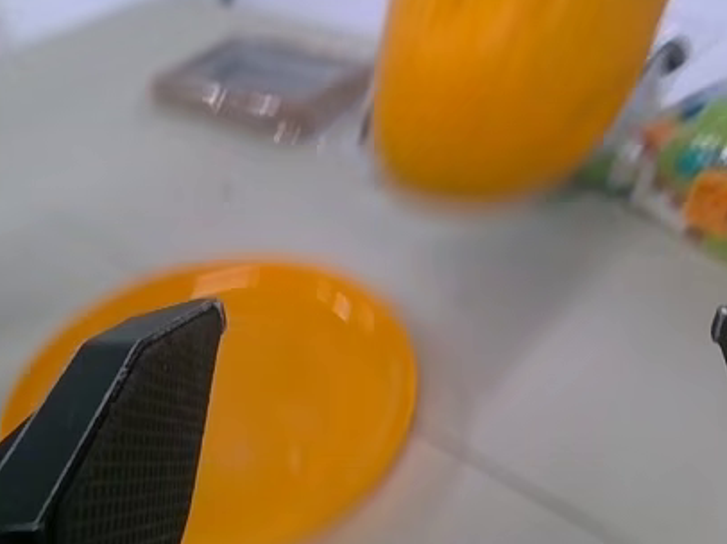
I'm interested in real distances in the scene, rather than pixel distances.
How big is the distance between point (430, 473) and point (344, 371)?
78 mm

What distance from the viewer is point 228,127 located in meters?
0.65

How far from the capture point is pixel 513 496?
32.5cm

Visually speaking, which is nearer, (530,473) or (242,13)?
(530,473)

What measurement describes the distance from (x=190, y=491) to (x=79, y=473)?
27mm

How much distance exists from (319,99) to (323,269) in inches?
9.62

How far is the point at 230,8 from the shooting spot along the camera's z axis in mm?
925

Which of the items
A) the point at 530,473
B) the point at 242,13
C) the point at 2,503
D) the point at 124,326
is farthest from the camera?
the point at 242,13

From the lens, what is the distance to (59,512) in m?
0.06

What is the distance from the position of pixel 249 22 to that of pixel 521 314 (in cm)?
60.7

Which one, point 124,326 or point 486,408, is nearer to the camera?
point 124,326

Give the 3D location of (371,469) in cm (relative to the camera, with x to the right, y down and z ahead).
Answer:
(0.4, 9.3, 32.9)

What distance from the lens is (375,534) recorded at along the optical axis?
31.4cm

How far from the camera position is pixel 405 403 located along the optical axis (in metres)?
0.35

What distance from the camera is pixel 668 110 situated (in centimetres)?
47.8

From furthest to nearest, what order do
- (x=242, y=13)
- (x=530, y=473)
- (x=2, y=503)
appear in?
(x=242, y=13), (x=530, y=473), (x=2, y=503)

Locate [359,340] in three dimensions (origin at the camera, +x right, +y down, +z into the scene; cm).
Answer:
(-0.2, 3.9, 40.0)

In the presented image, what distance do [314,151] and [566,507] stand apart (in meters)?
0.37

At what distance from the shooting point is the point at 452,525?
315 mm

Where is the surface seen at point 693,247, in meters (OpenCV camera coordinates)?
(0.216, -0.016, 0.459)

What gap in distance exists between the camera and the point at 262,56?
74.5 cm

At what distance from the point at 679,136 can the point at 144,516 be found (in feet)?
1.52
